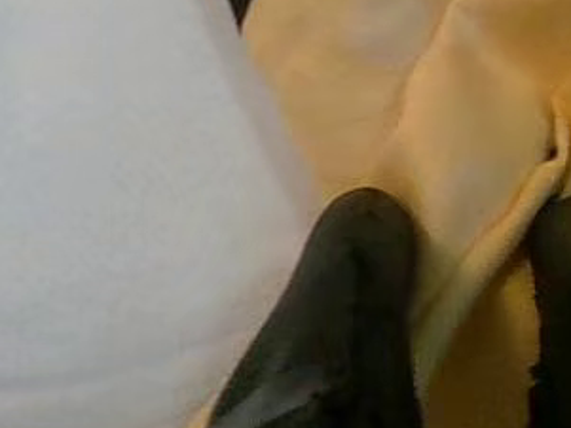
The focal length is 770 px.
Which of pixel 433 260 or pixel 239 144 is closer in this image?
pixel 433 260

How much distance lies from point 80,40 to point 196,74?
22 millimetres

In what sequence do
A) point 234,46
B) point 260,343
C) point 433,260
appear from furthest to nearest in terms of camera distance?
point 234,46, point 433,260, point 260,343

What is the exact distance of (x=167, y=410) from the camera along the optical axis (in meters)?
0.143

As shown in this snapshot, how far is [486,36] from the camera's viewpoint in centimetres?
9.2

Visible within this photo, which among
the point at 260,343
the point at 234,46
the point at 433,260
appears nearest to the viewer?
the point at 260,343

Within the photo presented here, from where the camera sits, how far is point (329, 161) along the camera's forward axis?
0.363 ft

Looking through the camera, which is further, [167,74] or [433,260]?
[167,74]

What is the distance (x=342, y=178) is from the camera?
10.9 centimetres

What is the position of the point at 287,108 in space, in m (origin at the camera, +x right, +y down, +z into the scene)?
(0.000, -0.015, 0.114)

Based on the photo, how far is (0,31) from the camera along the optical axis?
0.441ft

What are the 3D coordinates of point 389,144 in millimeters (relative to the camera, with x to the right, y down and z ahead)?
(14, -9, 102)

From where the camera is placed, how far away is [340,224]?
0.087 m

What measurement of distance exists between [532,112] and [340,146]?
29 millimetres

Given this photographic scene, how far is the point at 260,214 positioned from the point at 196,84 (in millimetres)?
23

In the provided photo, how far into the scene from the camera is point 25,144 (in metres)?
0.136

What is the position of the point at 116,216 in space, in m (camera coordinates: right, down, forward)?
(-0.028, 0.000, 0.135)

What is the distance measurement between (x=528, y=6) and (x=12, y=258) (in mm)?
97

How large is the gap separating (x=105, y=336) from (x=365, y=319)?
0.084 meters

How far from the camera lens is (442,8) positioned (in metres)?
0.098

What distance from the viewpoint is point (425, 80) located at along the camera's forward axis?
0.321 ft

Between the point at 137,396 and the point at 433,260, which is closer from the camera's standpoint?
the point at 433,260

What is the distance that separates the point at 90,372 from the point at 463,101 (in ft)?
0.287
